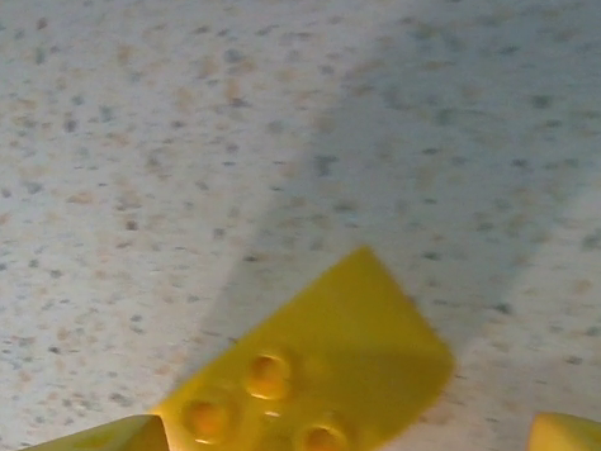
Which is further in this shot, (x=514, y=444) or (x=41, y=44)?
(x=41, y=44)

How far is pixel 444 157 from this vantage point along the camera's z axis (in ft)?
0.316

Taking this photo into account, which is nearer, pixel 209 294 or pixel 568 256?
pixel 568 256

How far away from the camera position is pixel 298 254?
0.351 ft

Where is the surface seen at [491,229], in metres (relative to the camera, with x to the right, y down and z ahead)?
(0.037, 0.001, 0.095)

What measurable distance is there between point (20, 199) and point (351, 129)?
83 mm

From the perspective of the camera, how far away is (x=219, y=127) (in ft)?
0.359

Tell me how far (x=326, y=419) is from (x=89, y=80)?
90mm

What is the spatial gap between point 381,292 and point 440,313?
0.014 meters

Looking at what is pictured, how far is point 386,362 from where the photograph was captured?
0.291 ft

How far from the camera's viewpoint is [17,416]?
134 millimetres

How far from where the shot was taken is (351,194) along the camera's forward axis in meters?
0.102

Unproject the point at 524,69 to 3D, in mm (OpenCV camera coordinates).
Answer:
(42, -29, 91)

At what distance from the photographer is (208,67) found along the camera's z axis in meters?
0.109

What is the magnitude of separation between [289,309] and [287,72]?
4.9 cm

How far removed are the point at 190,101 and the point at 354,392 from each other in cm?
7.0

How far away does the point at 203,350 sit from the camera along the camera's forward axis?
11.6cm

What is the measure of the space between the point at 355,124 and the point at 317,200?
0.017m

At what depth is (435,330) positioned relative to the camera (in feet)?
0.327

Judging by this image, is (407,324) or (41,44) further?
(41,44)

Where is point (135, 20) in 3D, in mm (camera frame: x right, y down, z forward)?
(-35, -44, 113)
